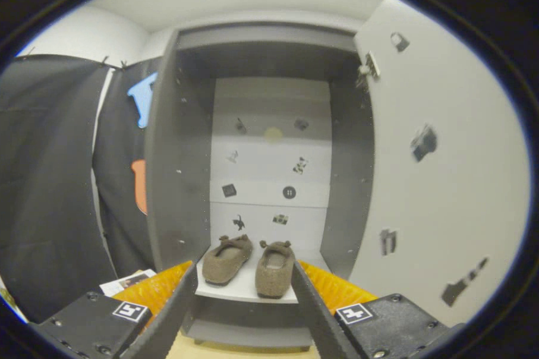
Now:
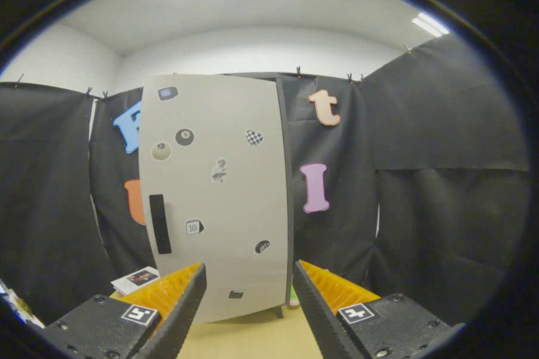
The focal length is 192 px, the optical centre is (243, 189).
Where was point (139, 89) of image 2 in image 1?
[161, 57]
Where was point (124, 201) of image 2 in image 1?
[129, 184]
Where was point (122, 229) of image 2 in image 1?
[124, 217]
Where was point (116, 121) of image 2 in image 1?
[131, 91]
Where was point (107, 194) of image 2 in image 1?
[110, 175]
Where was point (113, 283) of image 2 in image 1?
[103, 288]
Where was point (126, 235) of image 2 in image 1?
[128, 224]
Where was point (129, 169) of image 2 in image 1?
[139, 147]
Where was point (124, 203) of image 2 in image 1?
[129, 187]
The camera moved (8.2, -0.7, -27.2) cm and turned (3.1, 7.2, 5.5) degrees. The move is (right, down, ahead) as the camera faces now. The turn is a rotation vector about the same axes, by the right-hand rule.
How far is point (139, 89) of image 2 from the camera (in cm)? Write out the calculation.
Match in image 1: (161, 57)
Lens distortion: too large to triangulate
Estimated depth ≈ 103.1 cm
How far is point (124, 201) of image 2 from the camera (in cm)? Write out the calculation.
Match in image 1: (129, 184)
Lens distortion: too large to triangulate
Estimated depth ≈ 102.9 cm
